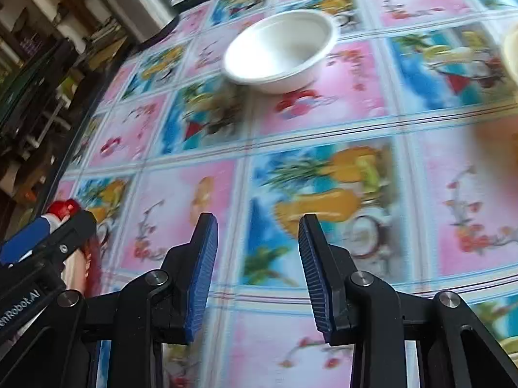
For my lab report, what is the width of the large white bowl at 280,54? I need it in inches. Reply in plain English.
Something like 4.9 in.
